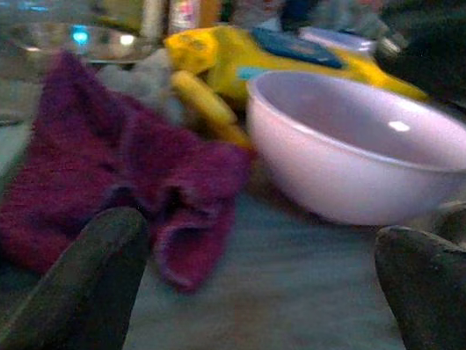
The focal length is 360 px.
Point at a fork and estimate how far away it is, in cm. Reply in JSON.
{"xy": [12, 100], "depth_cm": 22.2}
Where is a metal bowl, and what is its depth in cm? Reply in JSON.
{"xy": [103, 46], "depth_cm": 38.3}
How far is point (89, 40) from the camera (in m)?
0.378
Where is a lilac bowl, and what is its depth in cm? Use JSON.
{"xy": [362, 154], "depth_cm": 15.8}
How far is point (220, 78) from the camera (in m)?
0.288
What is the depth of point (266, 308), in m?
0.158
